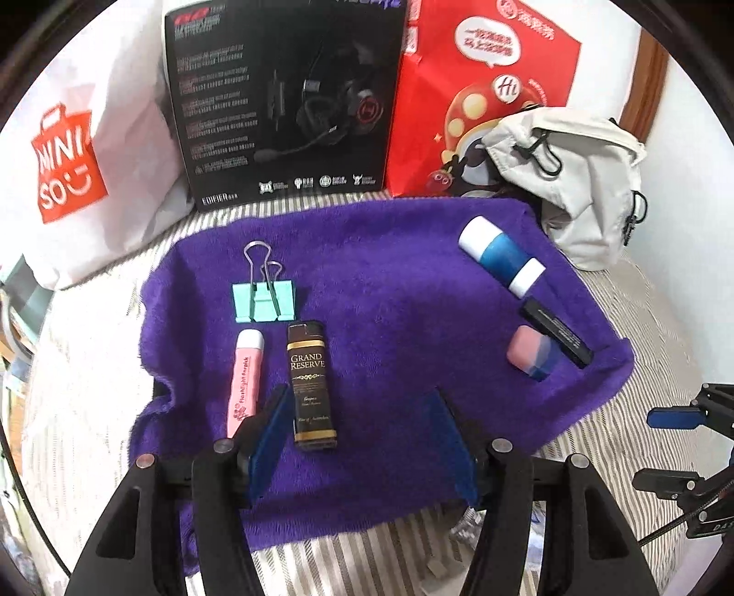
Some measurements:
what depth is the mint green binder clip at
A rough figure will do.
About 18 cm
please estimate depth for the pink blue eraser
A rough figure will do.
About 17 cm
